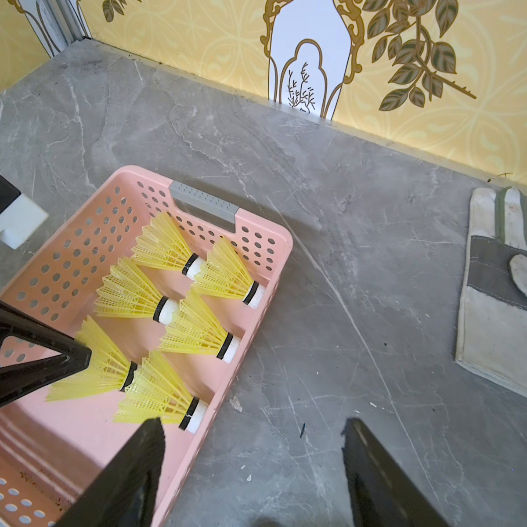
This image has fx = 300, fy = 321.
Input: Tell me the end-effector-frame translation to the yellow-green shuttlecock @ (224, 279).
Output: left by 26 mm; down by 65 mm; forward by 214 mm
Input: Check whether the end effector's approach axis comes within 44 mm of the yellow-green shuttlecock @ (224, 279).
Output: nope
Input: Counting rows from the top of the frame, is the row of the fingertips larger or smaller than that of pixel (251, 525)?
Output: smaller
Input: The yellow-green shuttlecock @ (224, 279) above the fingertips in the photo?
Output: yep
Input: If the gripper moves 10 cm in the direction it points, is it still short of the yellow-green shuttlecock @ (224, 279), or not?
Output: yep
